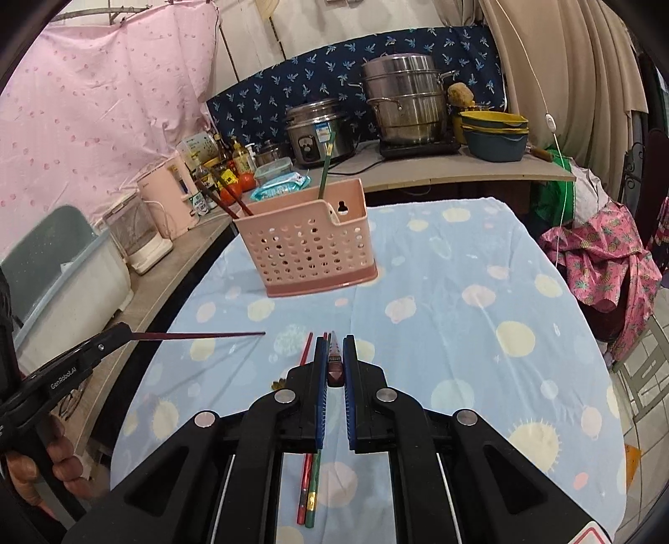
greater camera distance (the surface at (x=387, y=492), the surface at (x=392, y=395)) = the surface at (x=387, y=492)
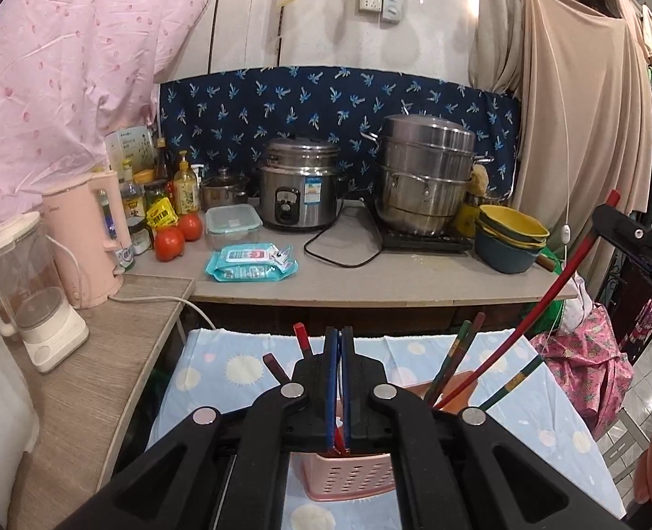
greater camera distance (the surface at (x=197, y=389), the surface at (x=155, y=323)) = the surface at (x=155, y=323)
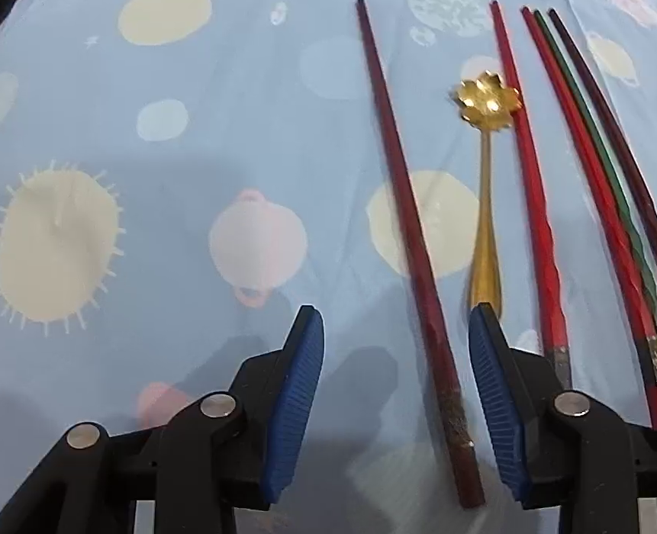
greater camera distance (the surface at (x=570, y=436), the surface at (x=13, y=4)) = the surface at (x=13, y=4)
